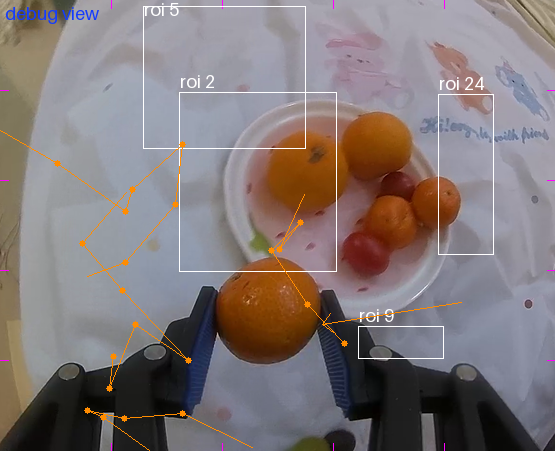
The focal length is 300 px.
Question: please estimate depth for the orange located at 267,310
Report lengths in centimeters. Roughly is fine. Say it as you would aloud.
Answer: ten centimetres

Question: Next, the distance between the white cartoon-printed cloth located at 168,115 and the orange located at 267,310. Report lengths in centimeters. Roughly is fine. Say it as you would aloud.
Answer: twenty-two centimetres

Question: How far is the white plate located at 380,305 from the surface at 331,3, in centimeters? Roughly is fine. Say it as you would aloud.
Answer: forty-two centimetres

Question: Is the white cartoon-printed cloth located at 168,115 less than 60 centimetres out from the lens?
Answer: yep

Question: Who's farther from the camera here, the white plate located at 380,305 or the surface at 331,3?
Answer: the surface at 331,3

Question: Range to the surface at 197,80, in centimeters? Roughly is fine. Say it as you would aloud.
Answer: twenty-seven centimetres

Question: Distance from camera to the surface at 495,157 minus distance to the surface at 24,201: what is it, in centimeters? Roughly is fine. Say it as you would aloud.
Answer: seven centimetres

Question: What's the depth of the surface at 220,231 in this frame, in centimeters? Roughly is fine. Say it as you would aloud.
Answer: twenty-one centimetres

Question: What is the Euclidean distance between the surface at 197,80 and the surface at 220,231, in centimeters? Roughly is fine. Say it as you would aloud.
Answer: seventeen centimetres

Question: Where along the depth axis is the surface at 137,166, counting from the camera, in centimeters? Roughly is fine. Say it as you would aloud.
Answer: twenty-two centimetres

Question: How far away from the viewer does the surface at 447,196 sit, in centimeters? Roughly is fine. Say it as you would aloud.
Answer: twenty-one centimetres

